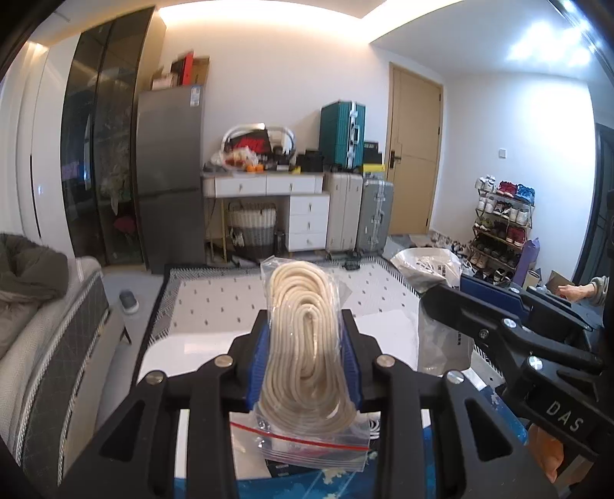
(1) Assess if the fridge at pixel (169, 173) is at a larger distance from the camera than the white dresser at pixel (308, 225). Write 1 for yes and 0 for no.
Solution: 0
(2) Assess if the packet at pixel (434, 269) is at a larger distance from the camera than the white table at pixel (184, 346). Write 1 for yes and 0 for no.
Solution: 0
(3) Assess if the point at (211, 172) is at a larger distance from the camera than the point at (373, 86). Write 1 for yes and 0 for no.
Solution: 0
(4) Assess if the shoe rack at pixel (499, 227) is at a larger distance from the camera than the point at (212, 442). Write 1 for yes and 0 for no.
Solution: 1
